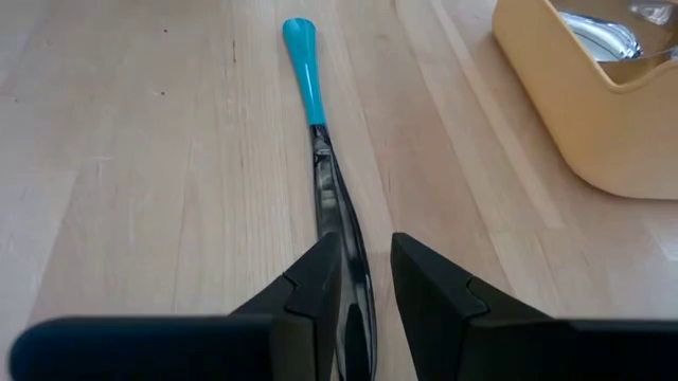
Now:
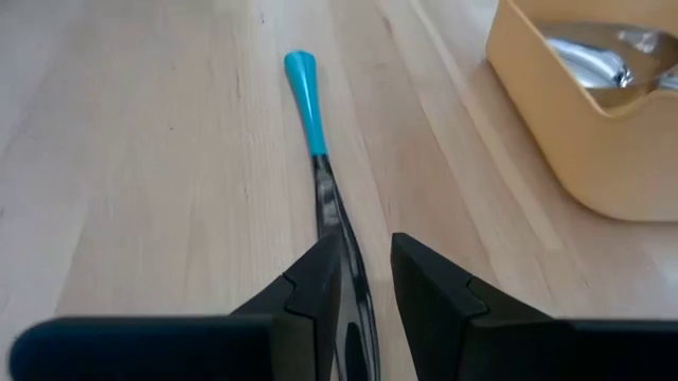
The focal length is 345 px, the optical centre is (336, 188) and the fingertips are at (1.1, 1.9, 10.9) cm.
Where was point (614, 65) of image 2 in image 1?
[624, 39]
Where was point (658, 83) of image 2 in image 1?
[669, 56]
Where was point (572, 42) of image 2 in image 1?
[582, 16]
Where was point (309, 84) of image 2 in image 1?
[308, 52]
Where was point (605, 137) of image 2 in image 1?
[613, 109]
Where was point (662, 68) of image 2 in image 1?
[674, 41]
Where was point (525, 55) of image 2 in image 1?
[534, 27]
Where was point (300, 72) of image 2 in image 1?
[299, 40]
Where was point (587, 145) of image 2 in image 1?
[593, 119]
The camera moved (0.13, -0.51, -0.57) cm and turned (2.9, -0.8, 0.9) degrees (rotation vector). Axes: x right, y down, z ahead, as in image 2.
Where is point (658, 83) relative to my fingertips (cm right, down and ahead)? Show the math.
In image 1: (669, 56)
Lens distortion: small, but there's too little parallax to triangulate reliably
Depth by eye ≈ 20.5 cm
Right of the camera ≈ 19.4 cm
Down from the camera ≈ -6.4 cm
Offset = (right, down, depth) − fingertips = (19.4, -6.4, 20.5) − (1.1, 1.9, 10.9) = (18.3, -8.3, 9.6) cm
Between the fingers? no
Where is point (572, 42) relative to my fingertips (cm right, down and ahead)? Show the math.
In image 1: (582, 16)
Lens distortion: small, but there's too little parallax to triangulate reliably
Depth by eye ≈ 24.4 cm
Right of the camera ≈ 17.0 cm
Down from the camera ≈ -10.5 cm
Offset = (right, down, depth) − fingertips = (17.0, -10.5, 24.4) − (1.1, 1.9, 10.9) = (15.9, -12.4, 13.5) cm
Between the fingers? no
